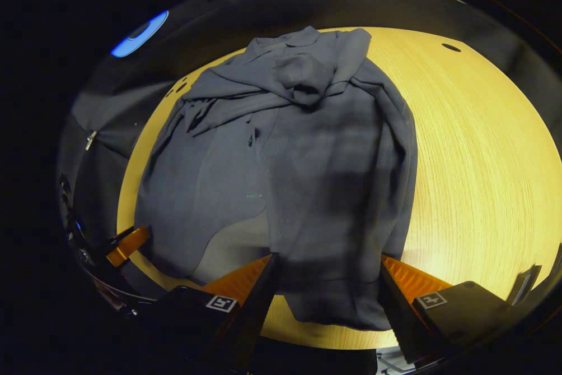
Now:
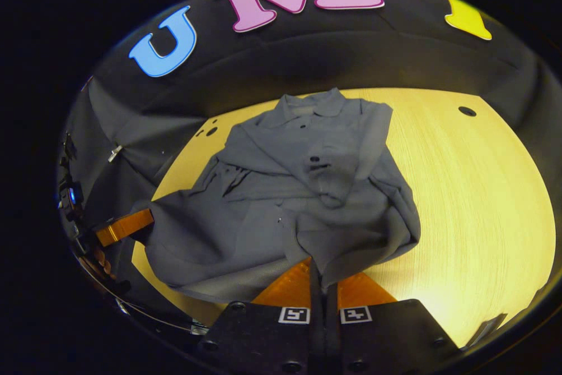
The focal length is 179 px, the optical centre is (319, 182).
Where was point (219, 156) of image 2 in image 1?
[184, 97]
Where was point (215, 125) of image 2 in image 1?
[184, 82]
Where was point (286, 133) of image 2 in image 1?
[256, 64]
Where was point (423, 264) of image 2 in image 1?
[442, 171]
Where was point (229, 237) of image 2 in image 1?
[192, 171]
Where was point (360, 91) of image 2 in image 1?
[336, 29]
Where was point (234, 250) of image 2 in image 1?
[197, 184]
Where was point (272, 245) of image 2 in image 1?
[239, 165]
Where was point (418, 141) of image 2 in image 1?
[403, 58]
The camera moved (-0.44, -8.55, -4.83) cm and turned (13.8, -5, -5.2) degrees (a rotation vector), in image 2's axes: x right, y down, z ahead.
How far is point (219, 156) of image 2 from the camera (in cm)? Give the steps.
Match in image 1: (184, 97)
Lens distortion: too large to triangulate
Estimated depth ≈ 35.2 cm
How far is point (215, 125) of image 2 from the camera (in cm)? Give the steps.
Match in image 1: (184, 82)
Lens distortion: too large to triangulate
Estimated depth ≈ 58.8 cm
